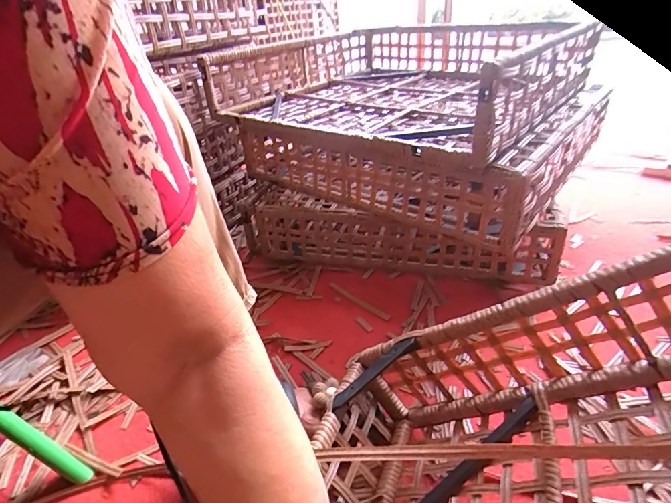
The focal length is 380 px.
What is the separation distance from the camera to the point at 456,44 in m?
1.004

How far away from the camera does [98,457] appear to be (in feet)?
1.827

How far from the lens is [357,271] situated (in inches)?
34.10

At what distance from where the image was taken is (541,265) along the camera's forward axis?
76.1 cm

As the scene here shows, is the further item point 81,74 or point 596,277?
point 596,277

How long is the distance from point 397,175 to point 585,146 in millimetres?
475

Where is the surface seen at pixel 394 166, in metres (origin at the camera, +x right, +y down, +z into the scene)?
(0.098, -0.141, 0.639)

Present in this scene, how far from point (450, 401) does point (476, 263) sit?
364mm

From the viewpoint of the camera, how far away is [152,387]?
0.232 meters

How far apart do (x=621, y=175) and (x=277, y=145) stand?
1.043 m

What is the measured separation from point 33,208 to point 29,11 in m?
0.076

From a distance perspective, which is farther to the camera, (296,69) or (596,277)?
(296,69)

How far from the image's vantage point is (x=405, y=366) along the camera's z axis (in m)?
0.525

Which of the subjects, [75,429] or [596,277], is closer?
[596,277]

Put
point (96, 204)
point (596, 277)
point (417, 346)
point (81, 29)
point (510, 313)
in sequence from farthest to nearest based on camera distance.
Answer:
point (417, 346) → point (510, 313) → point (596, 277) → point (96, 204) → point (81, 29)

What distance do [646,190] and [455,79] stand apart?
2.111ft

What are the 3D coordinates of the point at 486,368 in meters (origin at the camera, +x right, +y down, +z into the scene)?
(0.188, 0.146, 0.481)

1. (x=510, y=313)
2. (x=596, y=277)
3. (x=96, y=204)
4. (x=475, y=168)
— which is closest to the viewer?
(x=96, y=204)

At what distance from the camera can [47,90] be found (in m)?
0.141

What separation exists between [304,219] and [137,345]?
0.641m

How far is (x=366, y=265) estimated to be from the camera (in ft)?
2.815

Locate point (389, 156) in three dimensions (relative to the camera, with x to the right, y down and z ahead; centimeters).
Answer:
(8.8, -15.5, 62.9)

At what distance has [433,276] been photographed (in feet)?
2.695
